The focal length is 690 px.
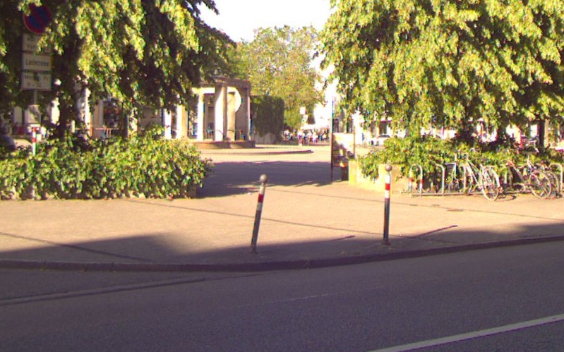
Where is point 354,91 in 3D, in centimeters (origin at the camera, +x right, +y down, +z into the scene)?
(183, -206, 1740)

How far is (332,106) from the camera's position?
1754 centimetres

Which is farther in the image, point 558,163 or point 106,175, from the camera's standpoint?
point 558,163

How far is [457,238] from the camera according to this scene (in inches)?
389

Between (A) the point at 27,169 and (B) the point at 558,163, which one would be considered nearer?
(A) the point at 27,169

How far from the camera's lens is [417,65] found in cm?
1521

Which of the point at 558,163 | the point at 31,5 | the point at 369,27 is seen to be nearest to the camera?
the point at 31,5

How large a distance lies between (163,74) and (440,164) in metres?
6.65

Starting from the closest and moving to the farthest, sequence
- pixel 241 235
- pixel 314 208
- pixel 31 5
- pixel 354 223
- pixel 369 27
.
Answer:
pixel 241 235 → pixel 354 223 → pixel 314 208 → pixel 31 5 → pixel 369 27

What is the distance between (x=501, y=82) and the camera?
15537 mm

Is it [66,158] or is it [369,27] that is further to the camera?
[369,27]

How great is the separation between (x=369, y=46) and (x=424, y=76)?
161cm

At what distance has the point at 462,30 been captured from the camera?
15983mm

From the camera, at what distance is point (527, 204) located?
1371 cm

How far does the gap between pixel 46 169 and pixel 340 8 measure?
24.7 feet

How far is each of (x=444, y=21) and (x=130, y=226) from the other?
9.34 m

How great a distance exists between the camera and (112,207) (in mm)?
12282

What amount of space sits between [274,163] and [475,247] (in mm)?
13980

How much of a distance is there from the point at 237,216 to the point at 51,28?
5002 mm

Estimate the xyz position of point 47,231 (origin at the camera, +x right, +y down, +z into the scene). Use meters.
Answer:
(-3.17, 0.72, 9.54)

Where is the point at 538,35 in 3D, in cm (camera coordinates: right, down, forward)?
(599, -314, 1588)

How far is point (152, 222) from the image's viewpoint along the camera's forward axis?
10.6 m

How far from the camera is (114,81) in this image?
544 inches
